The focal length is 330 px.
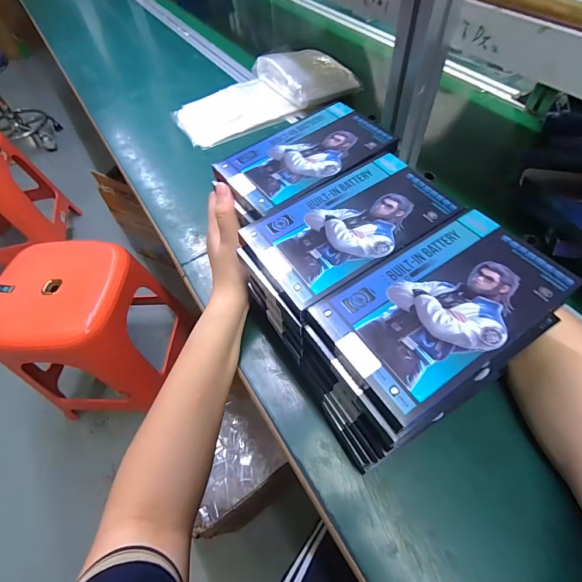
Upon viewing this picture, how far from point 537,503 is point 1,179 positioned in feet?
5.008

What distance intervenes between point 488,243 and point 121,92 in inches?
31.21

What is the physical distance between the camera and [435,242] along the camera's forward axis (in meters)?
0.257

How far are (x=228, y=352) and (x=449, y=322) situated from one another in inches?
8.39

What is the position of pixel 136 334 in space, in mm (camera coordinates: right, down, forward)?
(-573, 161, 1228)

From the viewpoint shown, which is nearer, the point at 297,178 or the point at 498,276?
the point at 498,276

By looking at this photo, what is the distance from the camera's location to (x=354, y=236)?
26.7cm

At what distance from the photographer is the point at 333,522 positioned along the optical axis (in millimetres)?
275

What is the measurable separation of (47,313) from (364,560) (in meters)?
0.784

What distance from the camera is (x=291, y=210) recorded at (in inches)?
11.41

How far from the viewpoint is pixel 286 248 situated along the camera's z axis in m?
0.267

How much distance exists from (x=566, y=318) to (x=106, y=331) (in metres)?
0.809

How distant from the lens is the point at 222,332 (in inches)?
13.20

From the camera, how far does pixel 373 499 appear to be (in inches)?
11.19

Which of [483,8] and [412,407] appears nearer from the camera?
[412,407]

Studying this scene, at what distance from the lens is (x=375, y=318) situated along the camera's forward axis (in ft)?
0.738

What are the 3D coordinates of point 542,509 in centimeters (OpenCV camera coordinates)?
(20.6, 17.9, 27.2)

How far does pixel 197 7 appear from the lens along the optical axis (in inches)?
42.25

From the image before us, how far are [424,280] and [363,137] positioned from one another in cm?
17.7

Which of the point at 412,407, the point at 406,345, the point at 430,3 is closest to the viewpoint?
the point at 412,407

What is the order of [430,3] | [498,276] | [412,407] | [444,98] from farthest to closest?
1. [444,98]
2. [430,3]
3. [498,276]
4. [412,407]

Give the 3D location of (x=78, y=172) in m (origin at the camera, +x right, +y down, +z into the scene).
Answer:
(-1.222, -0.681, 1.907)

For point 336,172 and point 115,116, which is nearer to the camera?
point 336,172
